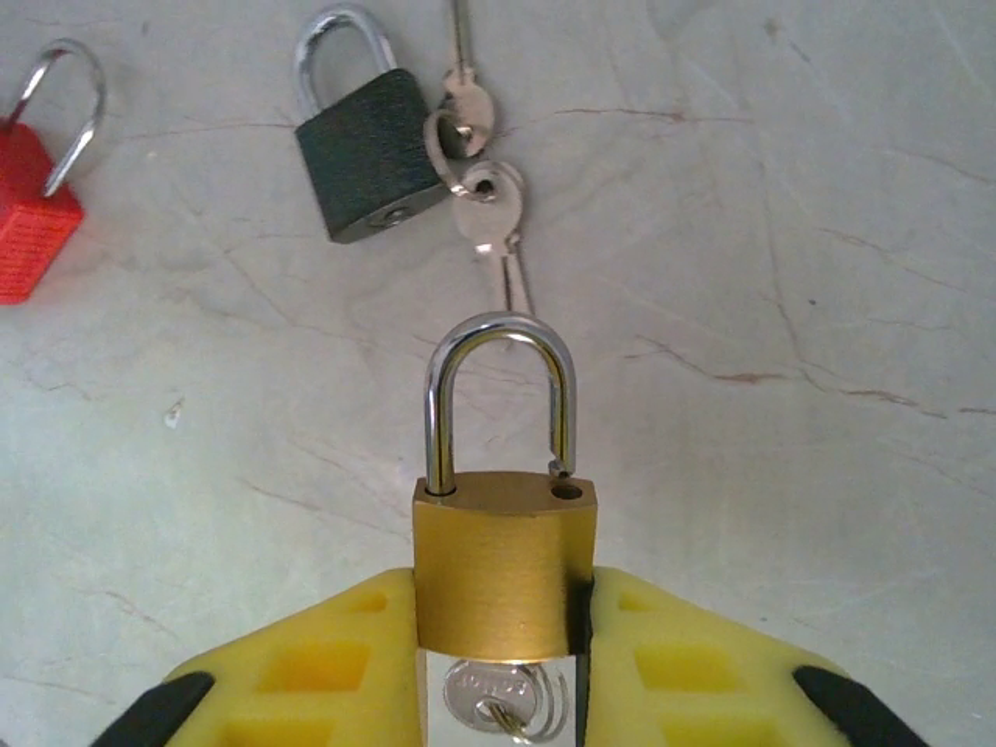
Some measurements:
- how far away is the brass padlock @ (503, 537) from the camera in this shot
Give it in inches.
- It's roughly 3.1 in from the lens.
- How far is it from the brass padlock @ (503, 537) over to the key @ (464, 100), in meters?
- Straight line: 0.100 m.
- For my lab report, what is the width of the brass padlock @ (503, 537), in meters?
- Maybe 0.025 m.
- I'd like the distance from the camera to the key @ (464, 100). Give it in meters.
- I'd say 0.136 m.
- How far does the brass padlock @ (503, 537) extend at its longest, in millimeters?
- That's around 46 mm.
